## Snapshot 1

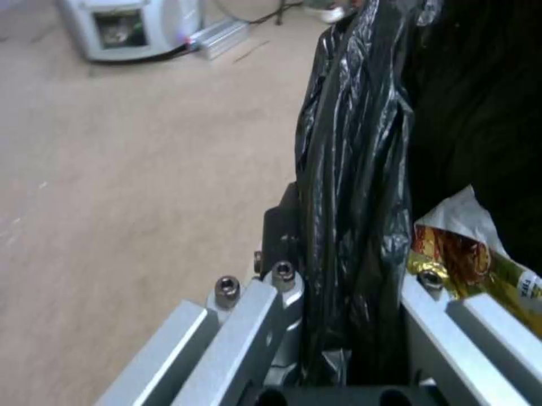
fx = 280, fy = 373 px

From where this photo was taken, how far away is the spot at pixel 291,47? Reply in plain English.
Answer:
That's 42.8 inches.
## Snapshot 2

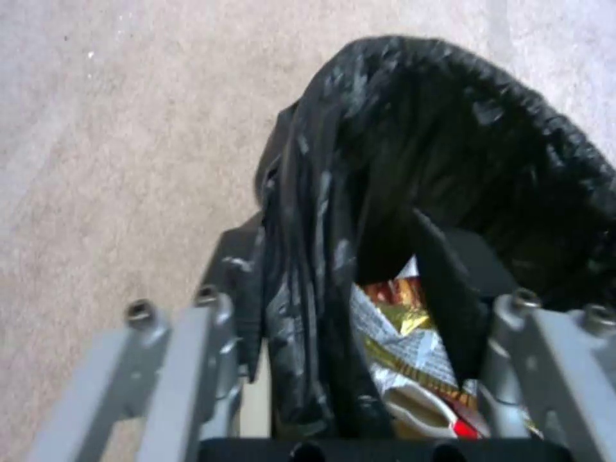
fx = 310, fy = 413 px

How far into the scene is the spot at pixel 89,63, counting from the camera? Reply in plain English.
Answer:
It's 20.6 inches away.
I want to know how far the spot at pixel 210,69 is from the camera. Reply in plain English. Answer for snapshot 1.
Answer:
Depth: 39.1 inches.
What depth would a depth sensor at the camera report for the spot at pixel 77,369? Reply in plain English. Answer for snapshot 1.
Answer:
About 17.4 inches.
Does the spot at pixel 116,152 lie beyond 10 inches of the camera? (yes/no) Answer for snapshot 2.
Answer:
yes
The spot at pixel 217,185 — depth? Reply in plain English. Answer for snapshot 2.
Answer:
Its depth is about 17.8 inches.
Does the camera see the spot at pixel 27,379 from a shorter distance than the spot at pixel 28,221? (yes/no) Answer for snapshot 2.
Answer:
yes
